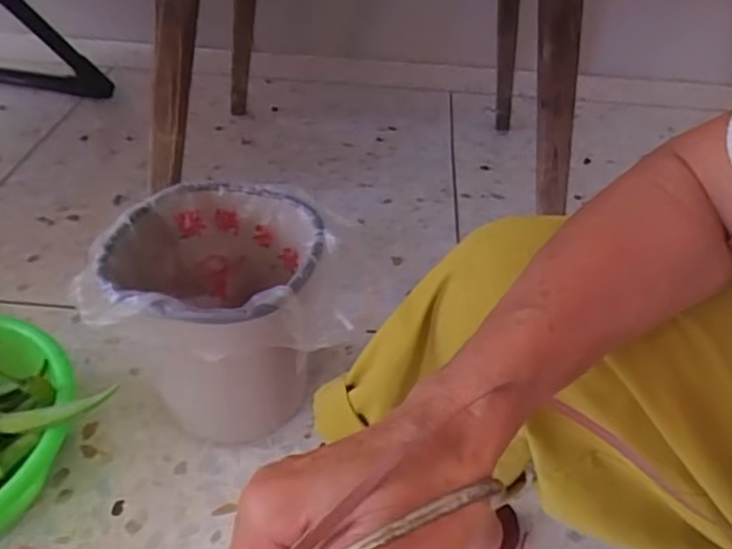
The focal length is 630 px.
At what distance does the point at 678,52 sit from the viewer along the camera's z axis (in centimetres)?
147.4

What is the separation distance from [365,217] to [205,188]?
450 mm

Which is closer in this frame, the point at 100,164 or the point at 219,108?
the point at 100,164

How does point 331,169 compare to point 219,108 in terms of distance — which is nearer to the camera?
point 331,169

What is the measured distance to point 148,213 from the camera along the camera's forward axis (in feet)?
2.481

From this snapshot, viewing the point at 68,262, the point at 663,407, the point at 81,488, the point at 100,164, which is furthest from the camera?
the point at 100,164

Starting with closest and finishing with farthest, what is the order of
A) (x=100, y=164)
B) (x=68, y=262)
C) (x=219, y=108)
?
(x=68, y=262) < (x=100, y=164) < (x=219, y=108)

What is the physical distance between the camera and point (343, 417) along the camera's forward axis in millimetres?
485

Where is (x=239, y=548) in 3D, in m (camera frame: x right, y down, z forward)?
(-0.041, 0.090, 0.210)

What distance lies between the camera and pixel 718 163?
0.321m

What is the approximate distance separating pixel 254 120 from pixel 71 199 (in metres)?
0.462

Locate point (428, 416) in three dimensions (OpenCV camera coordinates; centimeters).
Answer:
(2.3, 5.1, 22.8)

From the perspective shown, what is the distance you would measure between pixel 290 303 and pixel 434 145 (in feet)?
2.794

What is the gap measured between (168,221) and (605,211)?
22.83 inches

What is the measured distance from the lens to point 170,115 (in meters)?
0.856

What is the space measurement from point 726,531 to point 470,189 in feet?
3.147

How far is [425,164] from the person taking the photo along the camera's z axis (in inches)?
52.80

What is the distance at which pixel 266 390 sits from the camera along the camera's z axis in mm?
752

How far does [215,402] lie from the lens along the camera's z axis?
0.744 m

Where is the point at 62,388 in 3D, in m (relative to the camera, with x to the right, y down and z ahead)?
(-0.353, 0.132, 0.754)

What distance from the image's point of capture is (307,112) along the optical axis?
4.975ft

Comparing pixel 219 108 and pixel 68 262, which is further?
pixel 219 108

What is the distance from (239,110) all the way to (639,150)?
0.942 meters
